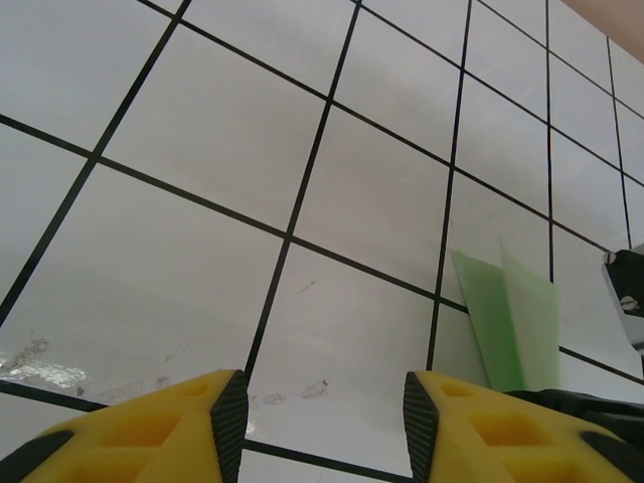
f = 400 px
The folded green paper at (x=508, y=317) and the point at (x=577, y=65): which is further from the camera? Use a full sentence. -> Comparing the point at (x=577, y=65) and the folded green paper at (x=508, y=317), the more distant object is the point at (x=577, y=65).
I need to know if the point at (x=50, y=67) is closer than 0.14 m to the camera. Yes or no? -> No
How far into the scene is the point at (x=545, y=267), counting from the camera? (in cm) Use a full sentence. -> The distance from the camera to the point at (x=545, y=267) is 29.2 cm.
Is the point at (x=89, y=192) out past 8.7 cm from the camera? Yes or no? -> Yes
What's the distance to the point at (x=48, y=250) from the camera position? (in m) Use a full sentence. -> Along the camera's viewing axis, the point at (x=48, y=250) is 0.164 m out.
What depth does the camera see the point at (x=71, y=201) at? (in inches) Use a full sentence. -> The camera is separated from the point at (x=71, y=201) by 6.8 in.
